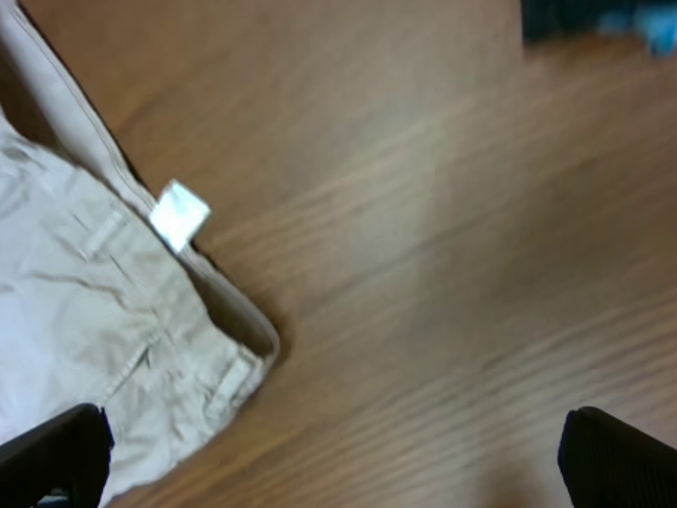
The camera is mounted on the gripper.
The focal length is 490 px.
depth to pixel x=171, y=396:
33.3 cm
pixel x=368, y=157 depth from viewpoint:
33.2 cm
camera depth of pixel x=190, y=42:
34.8 cm
